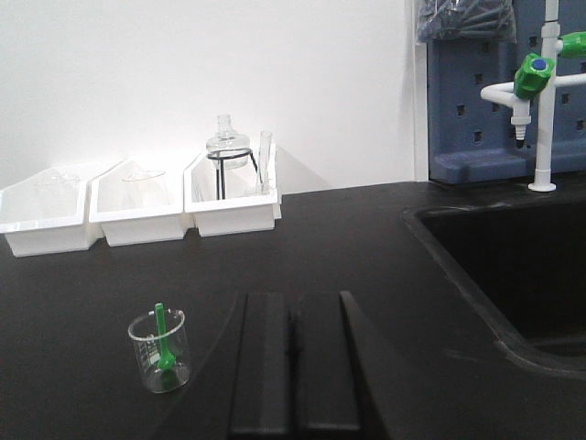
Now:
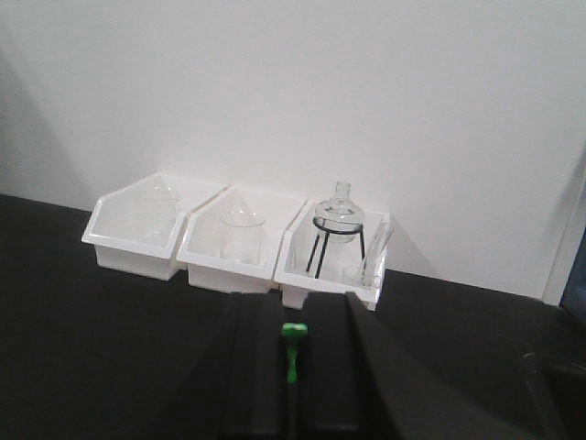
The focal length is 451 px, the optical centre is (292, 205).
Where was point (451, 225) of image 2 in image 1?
[328, 139]
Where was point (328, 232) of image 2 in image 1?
[221, 159]
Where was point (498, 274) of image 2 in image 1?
[376, 169]
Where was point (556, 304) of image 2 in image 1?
[426, 180]
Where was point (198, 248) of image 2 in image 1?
[108, 209]
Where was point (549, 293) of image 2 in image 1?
[419, 173]
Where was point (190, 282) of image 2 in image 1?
[111, 244]
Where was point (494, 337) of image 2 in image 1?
[380, 208]
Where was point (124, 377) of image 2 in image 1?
[65, 312]
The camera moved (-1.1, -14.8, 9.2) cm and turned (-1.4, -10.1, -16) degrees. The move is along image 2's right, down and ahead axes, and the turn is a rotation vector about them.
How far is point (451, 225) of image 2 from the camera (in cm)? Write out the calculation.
In image 1: (328, 139)
Lens distortion: small
Corrected for the turn = (328, 139) rotated by (1.4, 10.1, 16) degrees = (429, 150)
Disparity in y = 150 - 225 = -75 px
Pixels from centre = 150 - 205 = -55 px
Depth = (focal length × move down - pixels from centre × move ahead) / disparity = (451 × (-14.8) - (-55) × 9.2) / (-75) = (-6674.8 - (-506)) / (-75) = -6168.8 / (-75) = 82.3 cm
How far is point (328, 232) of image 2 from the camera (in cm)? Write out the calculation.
In image 1: (221, 159)
Lens distortion: small
Corrected for the turn = (221, 159) rotated by (1.4, 10.1, 16) degrees = (317, 142)
Disparity in y = 142 - 232 = -90 px
Pixels from centre = 142 - 205 = -63 px
Depth = (focal length × move down - pixels from centre × move ahead) / disparity = (451 × (-14.8) - (-63) × 9.2) / (-90) = (-6674.8 - (-579.6)) / (-90) = -6095.2 / (-90) = 67.7 cm
